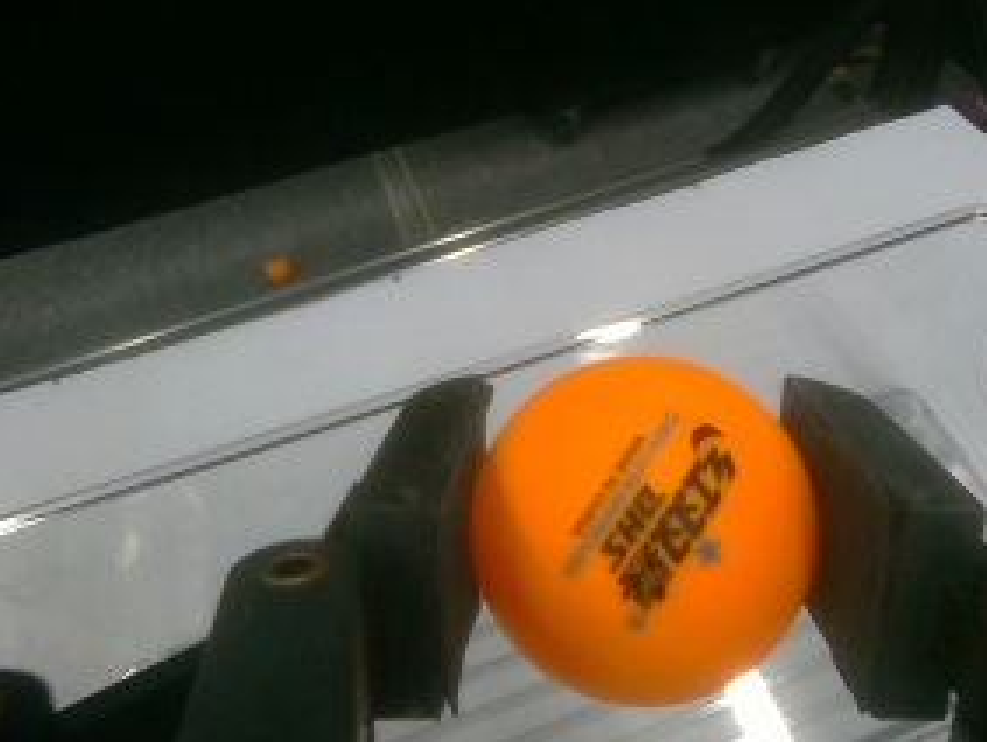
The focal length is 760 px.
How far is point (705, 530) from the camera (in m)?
0.075
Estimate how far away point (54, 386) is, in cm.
26.6
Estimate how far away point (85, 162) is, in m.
1.103
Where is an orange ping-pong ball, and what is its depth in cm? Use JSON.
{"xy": [642, 523], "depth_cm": 7.5}
